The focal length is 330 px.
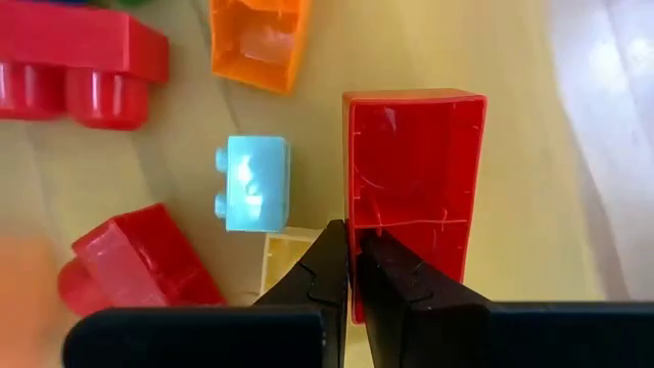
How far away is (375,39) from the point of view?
0.479 feet

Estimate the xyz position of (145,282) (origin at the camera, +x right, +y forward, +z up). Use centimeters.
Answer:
(-6.0, 11.0, -3.3)

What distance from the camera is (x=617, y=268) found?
0.511ft

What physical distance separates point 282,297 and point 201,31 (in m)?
0.125

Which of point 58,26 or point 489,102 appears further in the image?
point 489,102

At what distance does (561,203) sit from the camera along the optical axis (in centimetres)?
15.3

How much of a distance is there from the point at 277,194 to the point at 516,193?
0.362 ft

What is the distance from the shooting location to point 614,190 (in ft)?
0.508

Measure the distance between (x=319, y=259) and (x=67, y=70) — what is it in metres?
0.108

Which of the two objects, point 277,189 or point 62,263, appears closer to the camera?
point 277,189

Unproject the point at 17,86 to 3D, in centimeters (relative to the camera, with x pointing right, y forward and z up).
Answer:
(-10.6, 11.4, 3.3)

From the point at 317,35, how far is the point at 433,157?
0.083 meters

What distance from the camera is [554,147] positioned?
0.152m

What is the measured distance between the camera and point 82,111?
0.115 metres

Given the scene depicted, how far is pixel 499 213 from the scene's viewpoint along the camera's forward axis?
0.151 meters

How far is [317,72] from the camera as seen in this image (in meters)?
0.145

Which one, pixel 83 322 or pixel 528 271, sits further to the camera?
pixel 528 271
